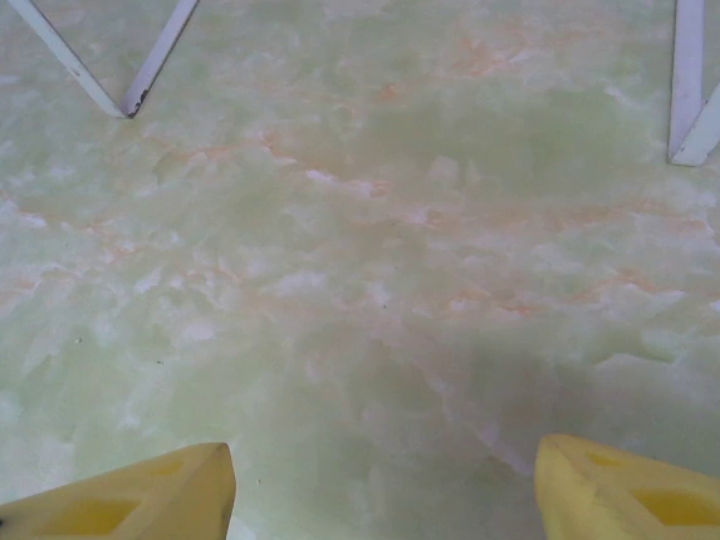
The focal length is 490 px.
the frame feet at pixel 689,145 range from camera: 18.8 cm
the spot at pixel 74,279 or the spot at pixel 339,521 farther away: The spot at pixel 74,279
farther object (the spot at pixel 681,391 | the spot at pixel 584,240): The spot at pixel 584,240
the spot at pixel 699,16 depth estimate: 22.9 cm
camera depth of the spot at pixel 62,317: 22.9 cm
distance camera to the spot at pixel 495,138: 22.5 cm
